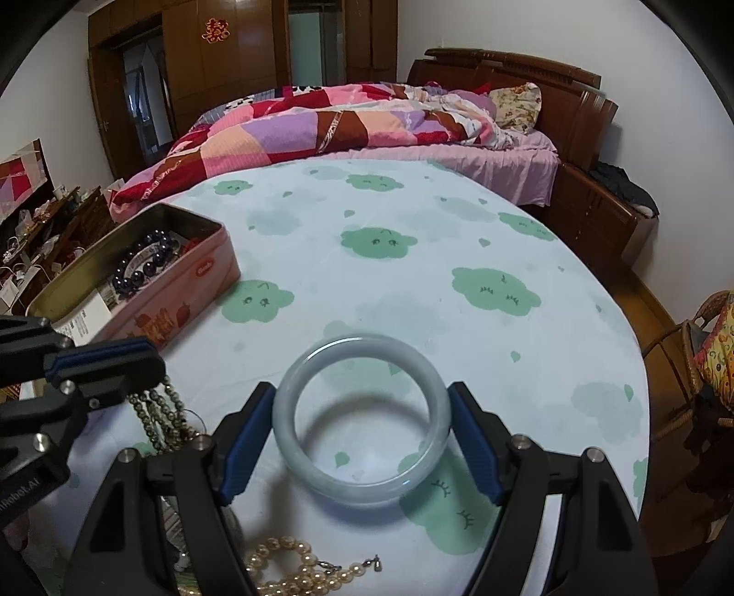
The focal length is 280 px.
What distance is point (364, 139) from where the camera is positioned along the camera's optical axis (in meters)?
0.822

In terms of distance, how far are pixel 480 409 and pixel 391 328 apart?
0.302 ft

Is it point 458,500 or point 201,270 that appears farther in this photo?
point 201,270

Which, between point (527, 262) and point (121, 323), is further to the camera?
point (527, 262)

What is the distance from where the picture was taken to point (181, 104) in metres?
1.914

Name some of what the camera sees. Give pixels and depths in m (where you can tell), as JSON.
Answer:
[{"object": "patchwork-quilted bed", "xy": [321, 129], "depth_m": 0.770}, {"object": "cream pearl necklace", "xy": [294, 569]}, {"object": "pale grey-green jade bangle", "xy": [360, 486]}]

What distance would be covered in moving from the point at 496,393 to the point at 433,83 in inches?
97.40

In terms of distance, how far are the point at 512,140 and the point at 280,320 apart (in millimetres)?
1385

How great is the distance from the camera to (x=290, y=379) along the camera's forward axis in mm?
111

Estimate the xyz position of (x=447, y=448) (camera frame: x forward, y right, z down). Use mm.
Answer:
(122, 44, 66)

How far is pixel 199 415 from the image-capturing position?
135 mm

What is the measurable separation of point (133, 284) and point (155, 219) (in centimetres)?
9.1

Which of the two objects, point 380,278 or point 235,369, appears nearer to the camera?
point 235,369

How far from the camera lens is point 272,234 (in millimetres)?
248

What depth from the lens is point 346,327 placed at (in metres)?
0.177

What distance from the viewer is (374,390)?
14.7cm

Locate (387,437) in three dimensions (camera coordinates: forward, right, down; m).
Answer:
(0.129, 0.014, 0.061)

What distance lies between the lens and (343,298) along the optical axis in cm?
19.3
